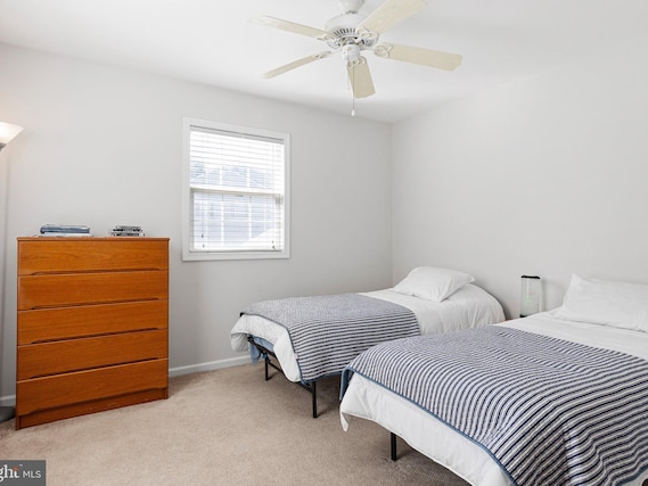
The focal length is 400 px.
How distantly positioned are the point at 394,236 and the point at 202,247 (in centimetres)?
220

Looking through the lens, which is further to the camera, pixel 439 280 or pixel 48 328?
pixel 439 280

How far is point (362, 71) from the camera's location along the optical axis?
7.94ft

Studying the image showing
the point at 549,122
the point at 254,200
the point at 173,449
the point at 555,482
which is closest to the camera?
the point at 555,482

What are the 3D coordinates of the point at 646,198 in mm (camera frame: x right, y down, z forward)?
(2117, -292, 2593)

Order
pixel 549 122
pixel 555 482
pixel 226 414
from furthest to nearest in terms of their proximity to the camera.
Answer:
pixel 549 122 → pixel 226 414 → pixel 555 482

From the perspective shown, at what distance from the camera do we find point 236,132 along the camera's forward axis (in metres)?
3.73

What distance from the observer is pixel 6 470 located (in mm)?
2026

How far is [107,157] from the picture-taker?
125 inches

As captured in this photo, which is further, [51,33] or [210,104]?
[210,104]

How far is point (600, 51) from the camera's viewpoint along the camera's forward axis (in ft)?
9.21

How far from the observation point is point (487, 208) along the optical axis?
3.65 metres

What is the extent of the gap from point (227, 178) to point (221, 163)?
14cm

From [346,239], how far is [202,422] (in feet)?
7.83

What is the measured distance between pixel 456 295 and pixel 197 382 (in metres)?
2.27

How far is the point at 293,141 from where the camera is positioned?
4.01m

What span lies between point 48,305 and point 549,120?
12.6ft

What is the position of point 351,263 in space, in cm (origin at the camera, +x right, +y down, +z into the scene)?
(30, 23, 440)

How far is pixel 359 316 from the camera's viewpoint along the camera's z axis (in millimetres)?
2773

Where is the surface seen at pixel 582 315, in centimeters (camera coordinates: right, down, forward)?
(165, 47, 253)

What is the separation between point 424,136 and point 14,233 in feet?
12.2

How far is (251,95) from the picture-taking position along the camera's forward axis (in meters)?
3.77

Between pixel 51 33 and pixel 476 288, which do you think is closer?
pixel 51 33
